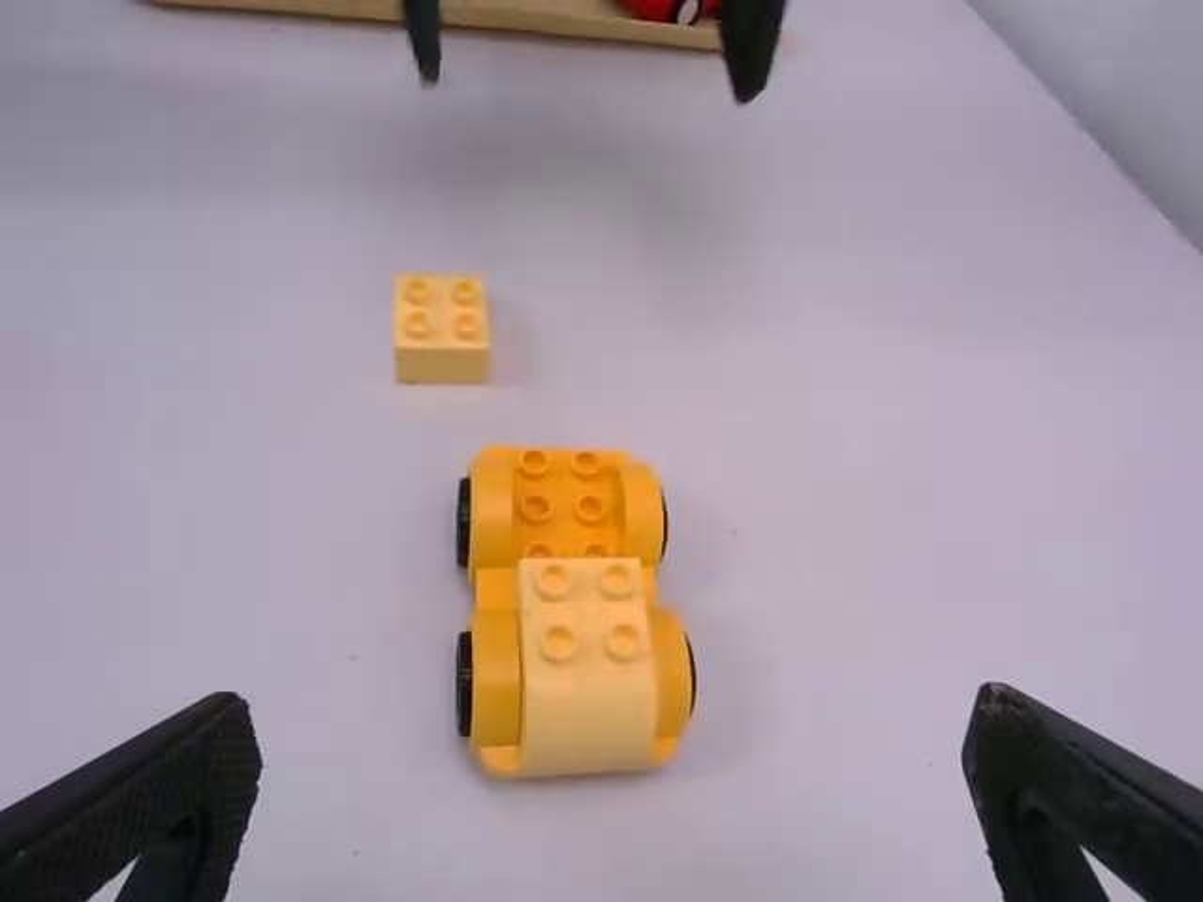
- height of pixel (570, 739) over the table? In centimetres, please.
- It's 3.0 centimetres up.
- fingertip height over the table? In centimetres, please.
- The tips are 11.2 centimetres up.
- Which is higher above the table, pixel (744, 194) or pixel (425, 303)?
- Pixel (425, 303) is higher.
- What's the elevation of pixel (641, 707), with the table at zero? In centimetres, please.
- Its height is 3.5 centimetres.
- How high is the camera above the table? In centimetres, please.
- The camera is at 20.8 centimetres.
